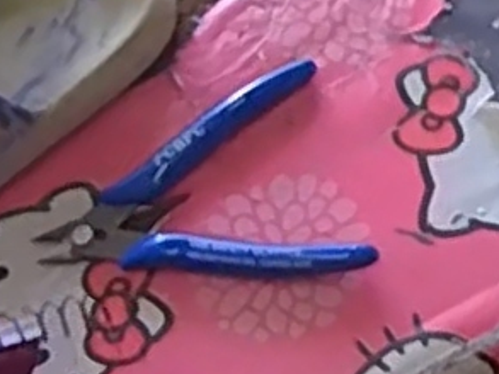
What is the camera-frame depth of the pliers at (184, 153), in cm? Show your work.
Edges: (42, 261), (376, 261)
Real size parallel to the image plane ~ 12.6 cm
Apparent size = 376 - 42 = 334 px
Focal length ~ 1120 px
Distance from the camera = focal length * real size / apparent size = 1120 * 12.6 / 334 = 42.3 cm
